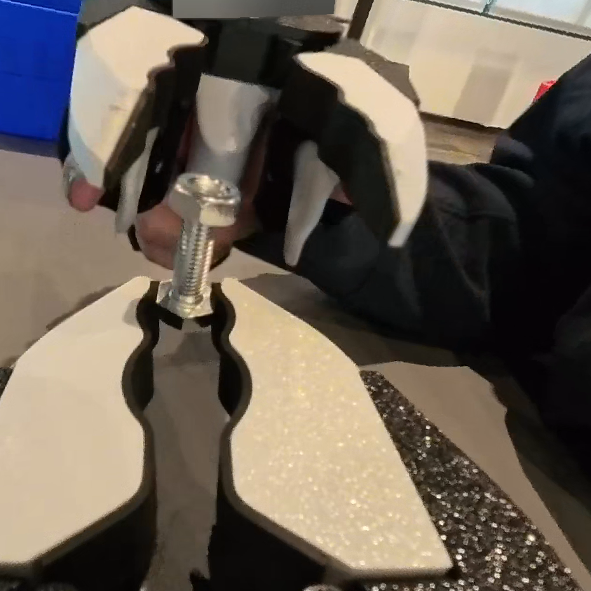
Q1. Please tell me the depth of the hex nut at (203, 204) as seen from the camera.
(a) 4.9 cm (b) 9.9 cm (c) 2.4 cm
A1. (b) 9.9 cm

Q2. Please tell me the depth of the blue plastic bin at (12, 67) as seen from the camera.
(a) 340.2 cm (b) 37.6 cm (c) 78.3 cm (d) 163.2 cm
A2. (b) 37.6 cm

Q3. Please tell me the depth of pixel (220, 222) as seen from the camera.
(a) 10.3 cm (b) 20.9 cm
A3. (a) 10.3 cm

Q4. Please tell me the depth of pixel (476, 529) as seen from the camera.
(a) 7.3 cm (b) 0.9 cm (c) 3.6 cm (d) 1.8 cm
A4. (a) 7.3 cm

